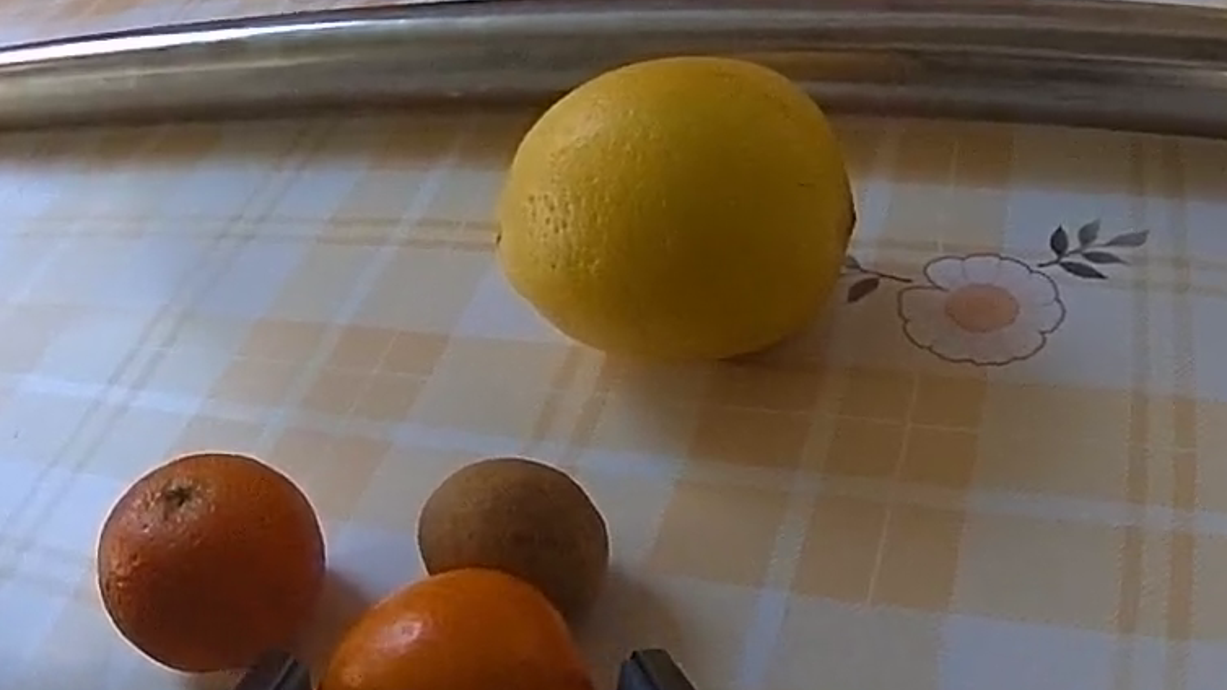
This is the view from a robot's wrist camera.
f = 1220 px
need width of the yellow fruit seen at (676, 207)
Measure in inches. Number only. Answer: 2.4
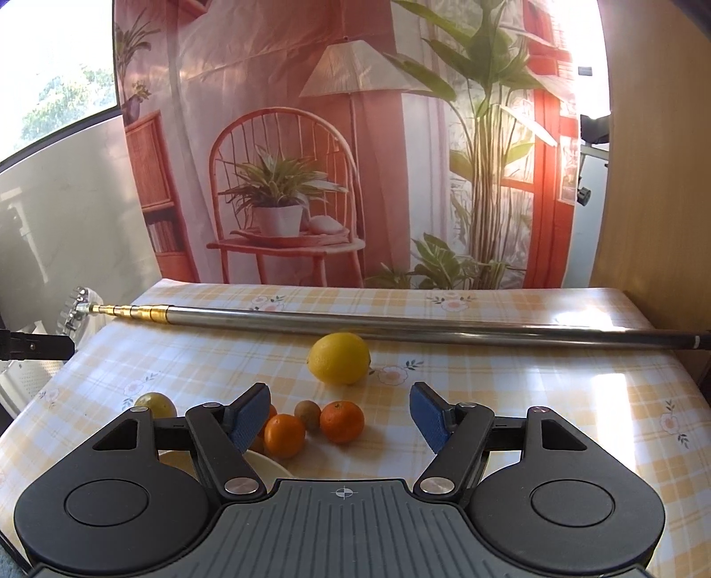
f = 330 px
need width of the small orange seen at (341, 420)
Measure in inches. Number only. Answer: 1.5
